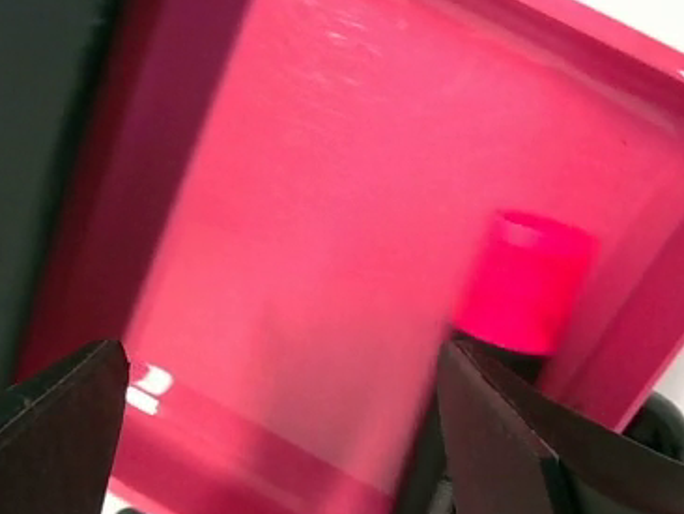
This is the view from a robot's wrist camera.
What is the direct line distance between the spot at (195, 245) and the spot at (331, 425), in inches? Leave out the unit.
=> 2.6
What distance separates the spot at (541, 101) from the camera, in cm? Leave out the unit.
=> 18.1
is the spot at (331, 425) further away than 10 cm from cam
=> Yes.
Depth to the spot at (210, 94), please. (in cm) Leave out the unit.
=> 19.9
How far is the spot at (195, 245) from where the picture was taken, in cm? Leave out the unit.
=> 21.3
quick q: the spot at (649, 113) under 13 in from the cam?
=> Yes.
